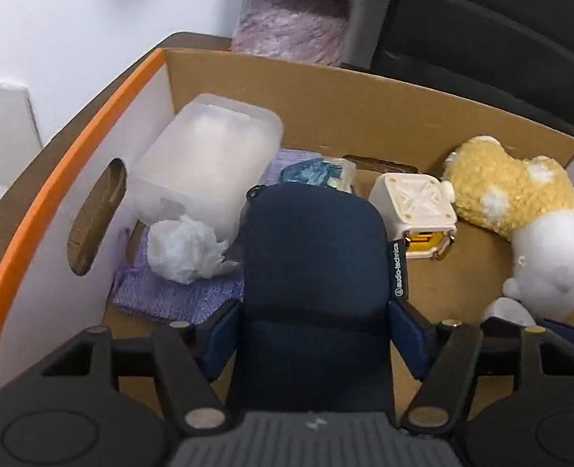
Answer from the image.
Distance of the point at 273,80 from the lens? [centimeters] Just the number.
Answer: 22.5
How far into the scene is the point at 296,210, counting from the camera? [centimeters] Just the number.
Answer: 16.9
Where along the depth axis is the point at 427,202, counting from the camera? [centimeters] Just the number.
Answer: 20.7
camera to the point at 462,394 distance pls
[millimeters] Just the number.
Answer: 65
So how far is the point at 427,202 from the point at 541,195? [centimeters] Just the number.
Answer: 8.3
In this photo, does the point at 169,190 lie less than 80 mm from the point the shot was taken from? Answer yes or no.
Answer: no
